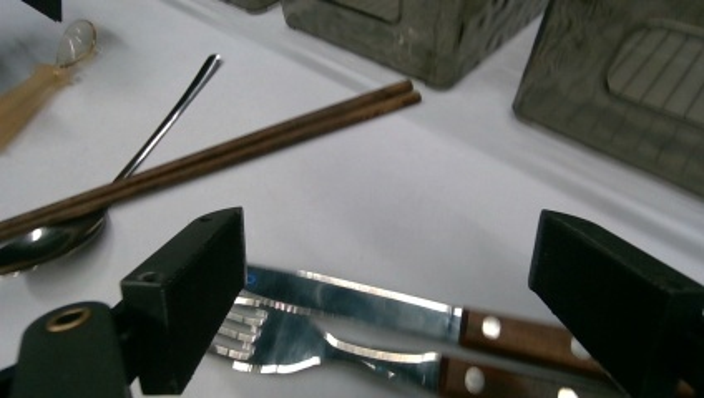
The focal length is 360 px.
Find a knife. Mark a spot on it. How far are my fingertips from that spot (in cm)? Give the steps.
Where the fingertips would meet: at (380, 220), depth ~ 11.2 cm
Knife: at (538, 344), depth ~ 11.7 cm
Forward = object depth - fingertip depth = 11.7 - 11.2 = 0.5 cm
Right of the fingertips ~ 5.2 cm
Down from the fingertips ~ 4.1 cm
Distance = sqrt(forward**2 + right**2 + down**2) = sqrt(0.5**2 + 5.2**2 + 4.1**2) = 6.6 cm
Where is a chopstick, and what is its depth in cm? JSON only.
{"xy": [397, 95], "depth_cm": 21.1}
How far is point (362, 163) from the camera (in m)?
0.18
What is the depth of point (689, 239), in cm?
14.4
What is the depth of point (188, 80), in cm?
24.5
